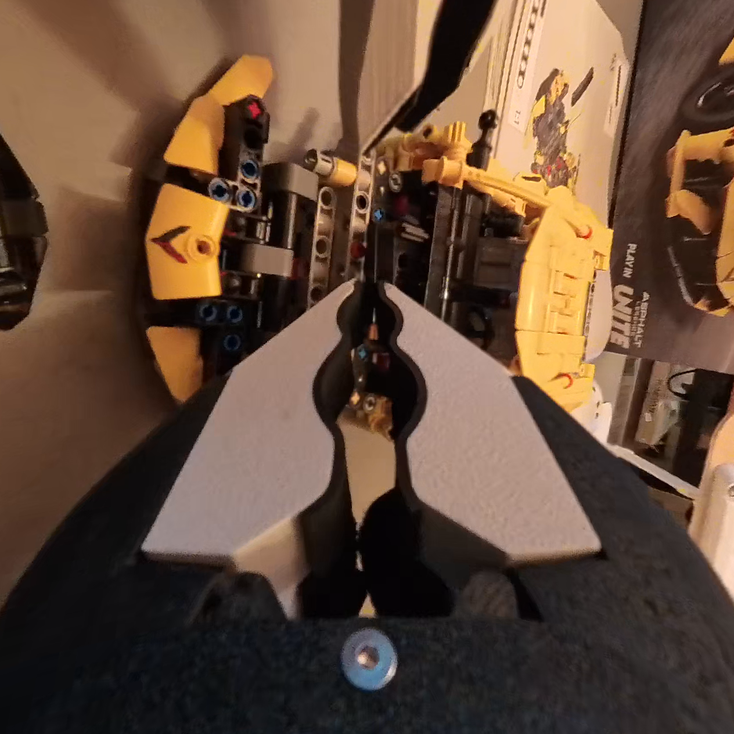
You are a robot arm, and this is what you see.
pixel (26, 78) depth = 10.6 cm
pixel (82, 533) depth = 6.9 cm
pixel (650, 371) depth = 341.6 cm
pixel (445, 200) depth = 15.9 cm
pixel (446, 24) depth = 11.9 cm
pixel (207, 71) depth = 13.4 cm
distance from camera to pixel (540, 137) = 28.3 cm
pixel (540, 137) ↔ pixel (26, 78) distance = 27.1 cm
